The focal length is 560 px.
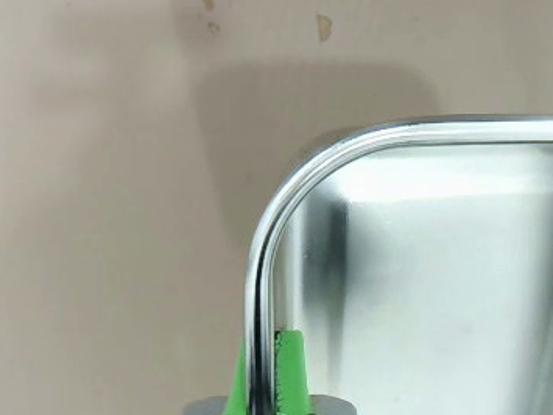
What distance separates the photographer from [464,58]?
27.3 centimetres

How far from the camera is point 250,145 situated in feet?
0.925

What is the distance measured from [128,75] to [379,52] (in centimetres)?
12.6

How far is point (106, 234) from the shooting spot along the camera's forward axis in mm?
292

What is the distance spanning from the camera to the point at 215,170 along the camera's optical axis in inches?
11.20

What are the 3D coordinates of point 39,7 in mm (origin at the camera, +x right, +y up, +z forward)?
(-123, 104, 263)

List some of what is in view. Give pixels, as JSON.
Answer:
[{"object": "empty steel tin", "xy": [505, 303]}]

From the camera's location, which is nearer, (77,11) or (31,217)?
(77,11)

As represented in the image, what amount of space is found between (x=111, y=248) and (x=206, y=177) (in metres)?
0.065

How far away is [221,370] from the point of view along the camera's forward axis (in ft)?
1.021

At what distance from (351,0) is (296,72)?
0.045 metres

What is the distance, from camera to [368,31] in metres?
0.269

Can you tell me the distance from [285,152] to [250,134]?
0.065 ft

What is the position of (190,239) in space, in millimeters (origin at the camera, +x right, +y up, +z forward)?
(-45, -17, 293)

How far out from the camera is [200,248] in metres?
0.294

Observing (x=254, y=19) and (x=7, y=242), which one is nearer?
(x=254, y=19)

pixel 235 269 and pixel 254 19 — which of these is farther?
pixel 235 269

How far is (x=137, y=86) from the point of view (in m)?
0.274
